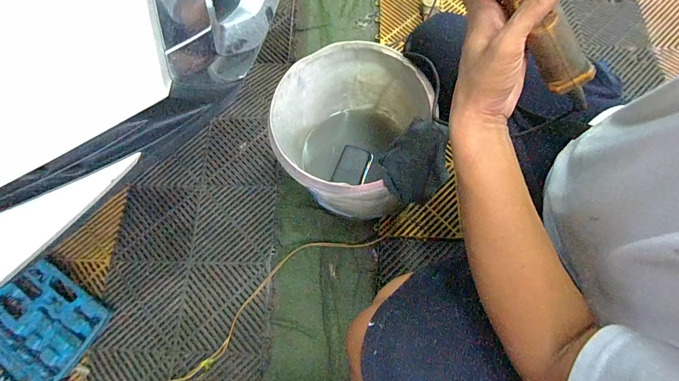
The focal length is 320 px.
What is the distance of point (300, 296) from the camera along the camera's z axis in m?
0.779

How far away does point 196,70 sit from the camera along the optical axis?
0.384 meters

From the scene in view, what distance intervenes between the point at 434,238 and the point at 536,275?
50.7 cm

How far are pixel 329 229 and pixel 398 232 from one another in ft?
0.563

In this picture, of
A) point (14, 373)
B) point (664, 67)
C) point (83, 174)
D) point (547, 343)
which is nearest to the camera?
point (547, 343)

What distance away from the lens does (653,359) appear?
0.685 ft

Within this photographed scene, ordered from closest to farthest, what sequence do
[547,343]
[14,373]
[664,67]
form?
[547,343]
[14,373]
[664,67]

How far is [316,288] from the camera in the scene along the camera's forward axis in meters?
0.784

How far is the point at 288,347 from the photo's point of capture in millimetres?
738

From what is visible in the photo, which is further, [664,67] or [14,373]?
[664,67]

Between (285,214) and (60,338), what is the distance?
0.567 m

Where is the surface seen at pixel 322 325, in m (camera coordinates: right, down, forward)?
(-0.039, 0.315, 0.755)

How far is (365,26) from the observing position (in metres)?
1.030

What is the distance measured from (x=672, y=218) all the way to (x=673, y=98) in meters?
0.139

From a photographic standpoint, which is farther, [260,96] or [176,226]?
[260,96]

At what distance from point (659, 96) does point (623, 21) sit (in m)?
0.968

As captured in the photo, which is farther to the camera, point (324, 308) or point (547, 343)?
point (324, 308)

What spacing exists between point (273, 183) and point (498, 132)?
639 millimetres

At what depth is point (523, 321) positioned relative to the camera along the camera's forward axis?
10.97 inches

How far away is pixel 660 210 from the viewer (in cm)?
25.5

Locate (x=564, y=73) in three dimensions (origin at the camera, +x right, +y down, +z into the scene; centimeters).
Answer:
(20.9, -10.8, 30.1)

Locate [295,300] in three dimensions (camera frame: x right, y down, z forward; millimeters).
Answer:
(-105, 264, 774)

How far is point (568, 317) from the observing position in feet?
0.880
